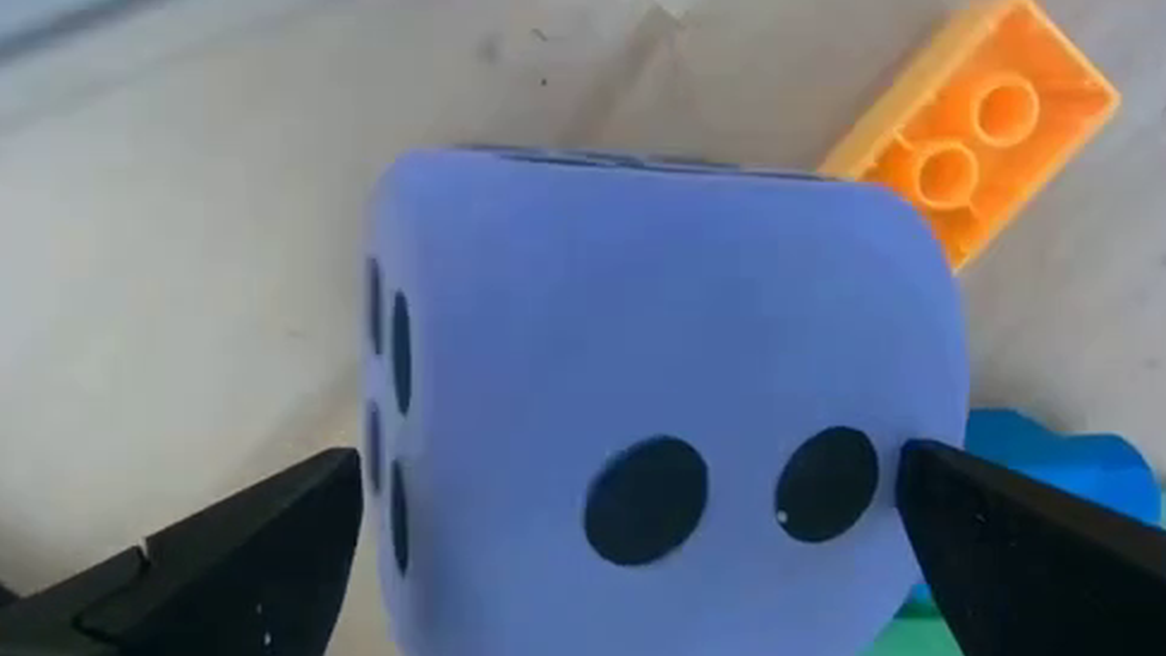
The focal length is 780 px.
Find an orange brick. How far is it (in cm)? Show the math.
Pixel: (973, 123)
Endpoints: (907, 67), (1040, 188)
Apparent span = √((1040 − 907)² + (188 − 67)²) = 180 px
Real span ≈ 3.4 cm
Depth = focal length × real span ÷ apparent span = 780 × 3.4 ÷ 180 = 14.7 cm
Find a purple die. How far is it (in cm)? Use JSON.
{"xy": [669, 492], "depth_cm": 9.6}
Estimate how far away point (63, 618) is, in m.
0.06
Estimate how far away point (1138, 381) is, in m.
0.18
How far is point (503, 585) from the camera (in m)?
0.09
